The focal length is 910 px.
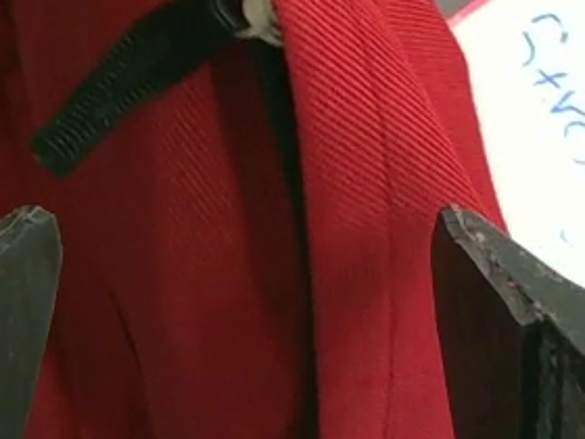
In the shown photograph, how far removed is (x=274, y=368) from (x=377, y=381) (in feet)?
0.059

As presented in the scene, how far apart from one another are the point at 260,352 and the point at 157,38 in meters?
0.059

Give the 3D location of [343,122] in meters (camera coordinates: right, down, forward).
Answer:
(0.008, -0.015, 0.134)

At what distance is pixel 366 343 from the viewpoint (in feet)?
0.505

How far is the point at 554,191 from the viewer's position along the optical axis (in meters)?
0.572

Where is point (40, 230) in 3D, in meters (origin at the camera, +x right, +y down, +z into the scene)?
(-0.039, 0.002, 0.140)

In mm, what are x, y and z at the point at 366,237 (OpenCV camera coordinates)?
(12, 3, 143)

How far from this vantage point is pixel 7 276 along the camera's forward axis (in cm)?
12.4

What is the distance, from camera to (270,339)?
0.528 ft

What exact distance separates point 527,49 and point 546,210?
104 millimetres

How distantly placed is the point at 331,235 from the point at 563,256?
0.460m

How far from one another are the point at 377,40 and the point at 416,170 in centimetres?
2.2

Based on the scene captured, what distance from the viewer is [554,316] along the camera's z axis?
95mm

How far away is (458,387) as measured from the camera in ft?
0.426

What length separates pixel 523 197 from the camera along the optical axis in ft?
1.886

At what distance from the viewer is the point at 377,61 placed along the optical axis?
13.6cm

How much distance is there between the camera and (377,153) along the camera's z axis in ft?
0.455

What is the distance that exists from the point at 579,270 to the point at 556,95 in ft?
0.365
